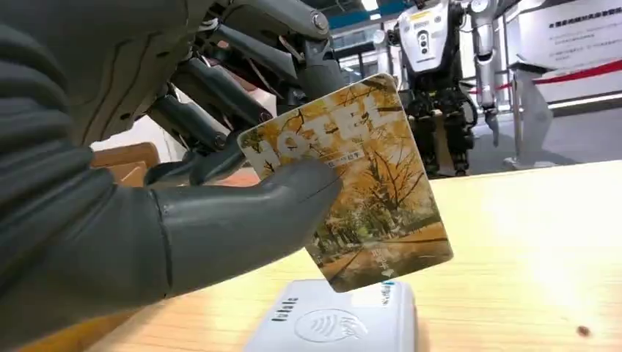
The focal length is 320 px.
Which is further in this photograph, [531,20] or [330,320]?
[531,20]

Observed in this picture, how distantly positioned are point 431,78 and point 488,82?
26.8 cm

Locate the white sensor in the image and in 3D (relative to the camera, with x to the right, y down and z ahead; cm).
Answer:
[334,323], at (0.8, 7.1, 15.9)

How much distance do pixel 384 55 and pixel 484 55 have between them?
1.688 feet

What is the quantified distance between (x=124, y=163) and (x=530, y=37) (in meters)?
4.43

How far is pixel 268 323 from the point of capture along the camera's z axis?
0.17 m

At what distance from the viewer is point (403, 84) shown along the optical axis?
70.30 inches

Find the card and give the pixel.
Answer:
(356, 180)

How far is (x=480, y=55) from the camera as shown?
59.43 inches

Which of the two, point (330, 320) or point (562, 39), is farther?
point (562, 39)

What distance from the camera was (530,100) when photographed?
2206mm

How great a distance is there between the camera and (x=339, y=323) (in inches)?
6.22

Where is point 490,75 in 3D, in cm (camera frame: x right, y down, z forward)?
(83.3, -51.8, 152.2)

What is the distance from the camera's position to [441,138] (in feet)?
5.53

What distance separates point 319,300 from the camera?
0.18 meters

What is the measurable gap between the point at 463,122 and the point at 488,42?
0.38 metres

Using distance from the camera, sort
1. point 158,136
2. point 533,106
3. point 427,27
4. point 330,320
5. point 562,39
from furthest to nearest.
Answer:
point 562,39 > point 533,106 > point 427,27 > point 158,136 > point 330,320

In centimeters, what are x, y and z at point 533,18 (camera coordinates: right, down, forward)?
(240.8, -182.9, 350.4)

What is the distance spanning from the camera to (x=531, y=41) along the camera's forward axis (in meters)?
3.53
